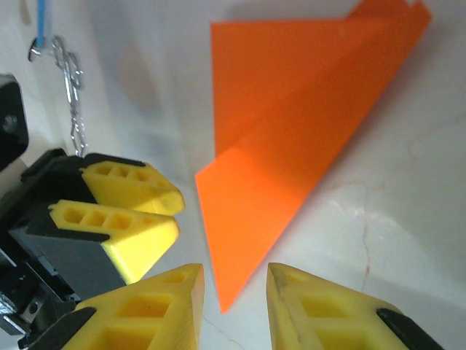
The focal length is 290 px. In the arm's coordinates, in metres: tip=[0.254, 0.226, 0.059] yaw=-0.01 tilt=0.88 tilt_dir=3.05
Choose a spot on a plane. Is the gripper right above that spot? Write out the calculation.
Plane: at (277, 183)
Spot straight below the gripper: (321, 226)
Offset right in the picture ~ -0.025 m
Offset up in the picture ~ 0.012 m
Picture right, in the arm's axes = (cos(yaw), sin(yaw)) = (cos(-0.01), sin(-0.01)) = (1.000, -0.010)
Picture up, in the arm's axes = (-sin(yaw), cos(yaw)) = (0.010, 1.000)
Move = offset right * picture right + offset up * picture up = -0.025 * (1.000, -0.010) + 0.012 * (0.010, 1.000) = (-0.025, 0.012) m
Target = tip + move = (0.254, 0.226) + (-0.025, 0.012) = (0.229, 0.238) m
Distance to move = sqrt((-0.025)**2 + 0.012**2) = 0.028 m
Lined up (within 0.02 m)? 0.028 >= 0.02, so no
